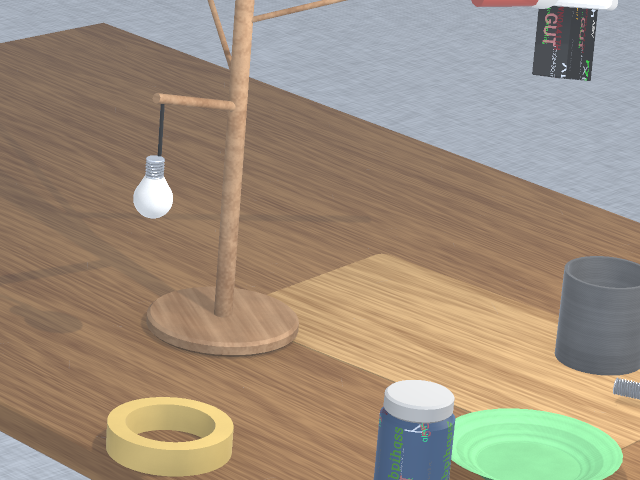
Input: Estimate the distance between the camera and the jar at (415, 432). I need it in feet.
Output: About 7.3 ft.
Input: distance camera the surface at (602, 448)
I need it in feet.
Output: About 7.8 ft.
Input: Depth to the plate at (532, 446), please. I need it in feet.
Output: About 7.9 ft.
